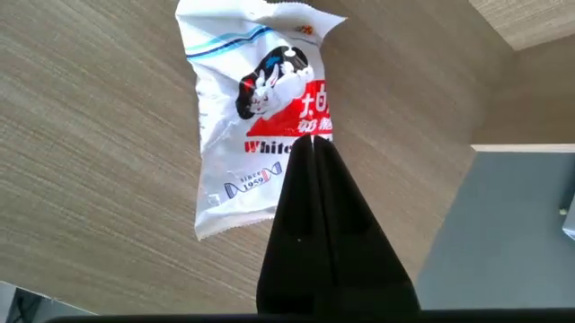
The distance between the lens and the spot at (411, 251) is 33.4 centimetres.
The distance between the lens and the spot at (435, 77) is 33.9 centimetres.
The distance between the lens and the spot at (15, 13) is 21.5 centimetres.
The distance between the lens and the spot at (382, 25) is 31.4 centimetres.
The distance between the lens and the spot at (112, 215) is 24.1 centimetres.
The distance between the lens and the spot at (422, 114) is 33.4 centimetres.
